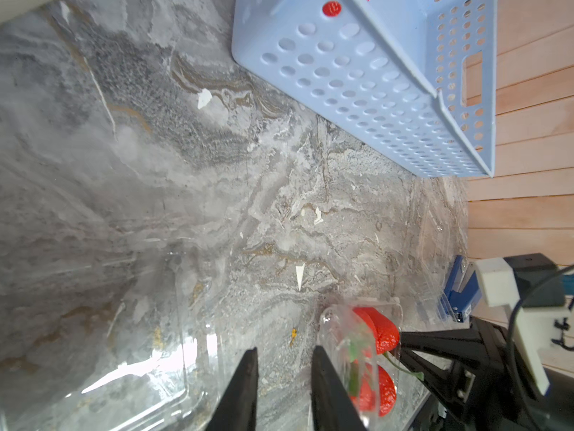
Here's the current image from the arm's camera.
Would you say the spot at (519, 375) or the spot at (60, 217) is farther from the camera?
spot at (519, 375)

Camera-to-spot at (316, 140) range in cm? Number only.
20.4

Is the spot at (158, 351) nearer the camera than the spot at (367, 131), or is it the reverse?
spot at (158, 351)

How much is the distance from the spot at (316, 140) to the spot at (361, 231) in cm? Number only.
10.1

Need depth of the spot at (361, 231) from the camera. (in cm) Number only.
24.9

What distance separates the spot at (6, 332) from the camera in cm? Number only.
8.7

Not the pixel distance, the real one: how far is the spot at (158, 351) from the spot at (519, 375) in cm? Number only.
25.5

